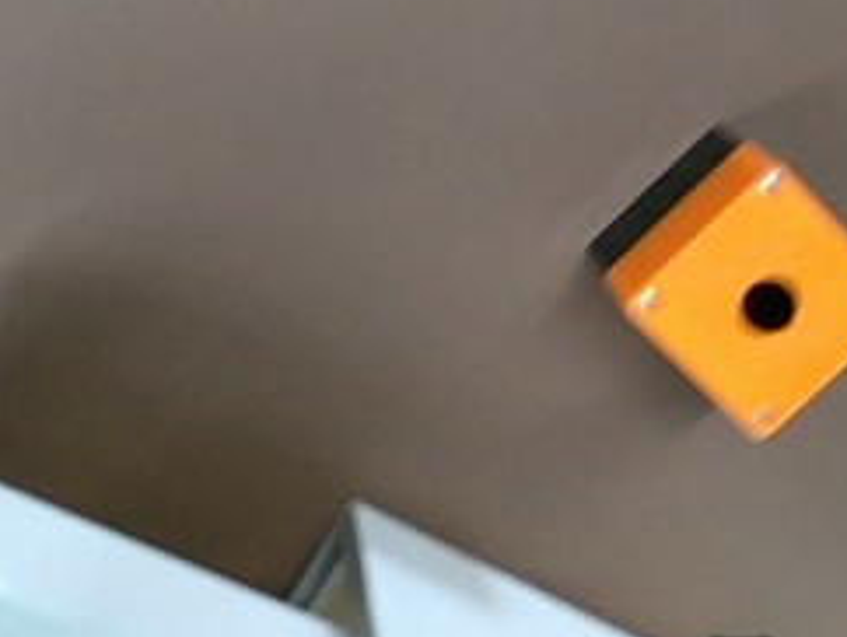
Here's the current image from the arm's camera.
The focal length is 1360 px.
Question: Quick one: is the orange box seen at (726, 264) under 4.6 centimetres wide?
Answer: no

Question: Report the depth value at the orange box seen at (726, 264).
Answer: Roughly 0.473 metres from the viewpoint.

